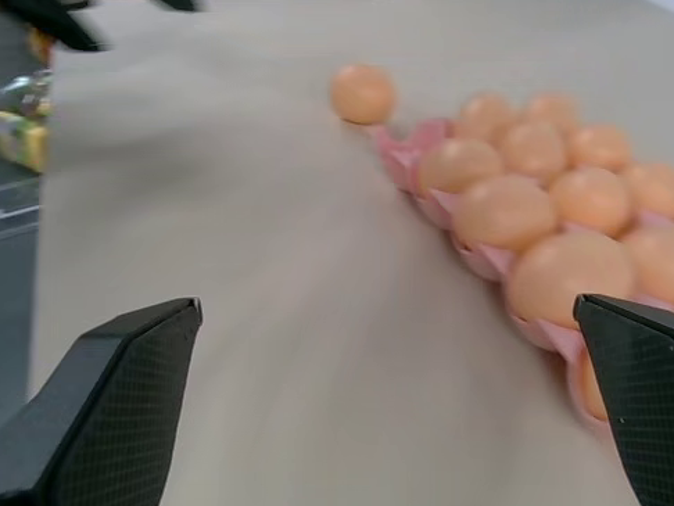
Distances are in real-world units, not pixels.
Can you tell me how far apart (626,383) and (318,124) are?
13.18 inches

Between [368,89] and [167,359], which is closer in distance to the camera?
[167,359]

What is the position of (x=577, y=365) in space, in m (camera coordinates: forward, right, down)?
(0.195, 0.089, 0.041)

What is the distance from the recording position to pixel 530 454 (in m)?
0.191

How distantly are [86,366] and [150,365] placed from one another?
1.1 centimetres

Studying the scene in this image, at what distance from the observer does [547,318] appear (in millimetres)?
205

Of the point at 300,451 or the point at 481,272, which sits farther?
the point at 481,272

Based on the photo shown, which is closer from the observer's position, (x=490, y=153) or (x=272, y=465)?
(x=272, y=465)

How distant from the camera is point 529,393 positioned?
0.698 feet

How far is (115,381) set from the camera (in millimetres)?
68

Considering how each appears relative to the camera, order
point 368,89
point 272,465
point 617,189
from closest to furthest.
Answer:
1. point 272,465
2. point 617,189
3. point 368,89

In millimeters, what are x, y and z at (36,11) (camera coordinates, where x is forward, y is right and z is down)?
(296, -156, -126)

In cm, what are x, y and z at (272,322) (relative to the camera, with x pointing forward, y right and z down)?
(23.6, -2.7, 3.0)

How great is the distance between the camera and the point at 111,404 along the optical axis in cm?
6.7

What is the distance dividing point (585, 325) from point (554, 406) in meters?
0.126

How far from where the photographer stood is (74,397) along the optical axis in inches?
2.52

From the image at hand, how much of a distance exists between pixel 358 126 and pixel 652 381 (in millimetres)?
337

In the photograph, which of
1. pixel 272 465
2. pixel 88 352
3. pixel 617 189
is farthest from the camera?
pixel 617 189

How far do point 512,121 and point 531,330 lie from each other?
152 mm

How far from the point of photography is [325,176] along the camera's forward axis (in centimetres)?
33.5

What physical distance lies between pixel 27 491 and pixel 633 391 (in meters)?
0.080

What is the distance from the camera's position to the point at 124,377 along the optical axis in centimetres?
7.0

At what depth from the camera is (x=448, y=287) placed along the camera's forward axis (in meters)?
0.260
